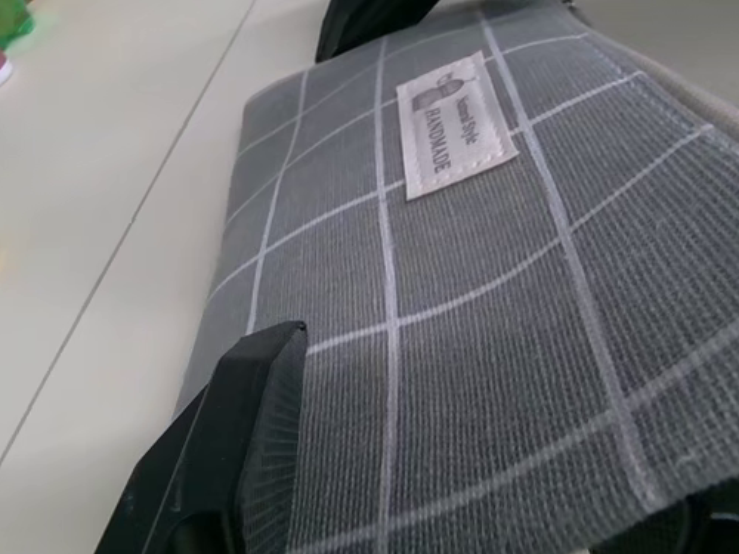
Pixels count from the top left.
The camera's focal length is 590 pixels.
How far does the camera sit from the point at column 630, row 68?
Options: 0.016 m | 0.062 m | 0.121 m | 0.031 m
0.121 m
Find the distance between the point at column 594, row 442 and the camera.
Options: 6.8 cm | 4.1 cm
6.8 cm
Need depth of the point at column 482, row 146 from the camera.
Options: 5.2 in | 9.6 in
5.2 in
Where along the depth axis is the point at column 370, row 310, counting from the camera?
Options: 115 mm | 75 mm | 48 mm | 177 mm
115 mm
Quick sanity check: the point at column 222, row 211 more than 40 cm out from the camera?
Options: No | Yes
No
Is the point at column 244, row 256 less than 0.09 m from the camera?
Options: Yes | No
No
